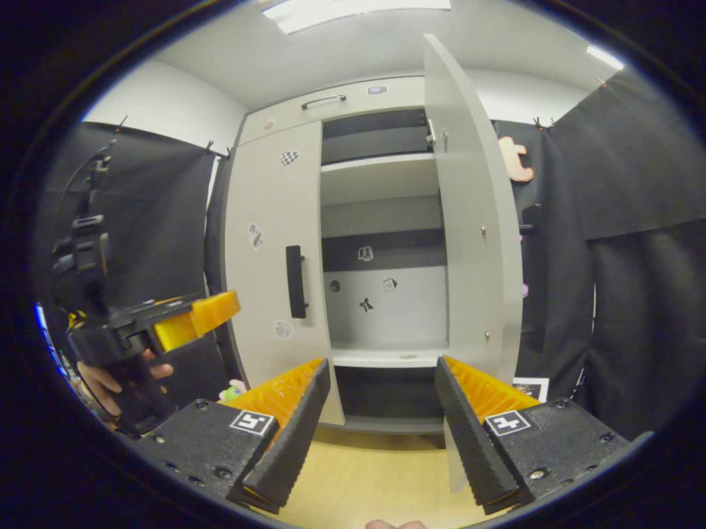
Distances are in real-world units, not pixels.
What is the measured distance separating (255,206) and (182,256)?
777mm

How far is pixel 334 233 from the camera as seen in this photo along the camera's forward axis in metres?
0.73

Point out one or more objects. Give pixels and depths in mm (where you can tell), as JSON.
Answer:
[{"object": "light wooden floor", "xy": [379, 470]}, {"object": "small green toy", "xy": [232, 389], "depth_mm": 663}]

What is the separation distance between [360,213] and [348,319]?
1.232ft

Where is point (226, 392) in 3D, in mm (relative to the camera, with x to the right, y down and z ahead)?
(-487, 523, 656)

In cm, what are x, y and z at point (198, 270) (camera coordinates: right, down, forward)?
(-80.0, 2.6, 102.6)

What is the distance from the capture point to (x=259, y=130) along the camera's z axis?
1.632 feet

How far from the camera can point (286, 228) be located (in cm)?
45.7

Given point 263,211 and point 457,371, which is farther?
point 263,211

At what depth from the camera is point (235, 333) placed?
506 mm

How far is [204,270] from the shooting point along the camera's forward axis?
3.534ft

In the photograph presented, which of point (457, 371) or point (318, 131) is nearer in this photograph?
point (457, 371)

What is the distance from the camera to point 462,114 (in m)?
0.16

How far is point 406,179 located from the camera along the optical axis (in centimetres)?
50.1

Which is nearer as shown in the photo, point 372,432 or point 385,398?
point 372,432

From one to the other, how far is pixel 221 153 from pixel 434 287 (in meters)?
1.40

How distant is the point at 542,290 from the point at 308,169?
95.2 centimetres

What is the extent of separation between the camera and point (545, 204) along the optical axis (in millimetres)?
738
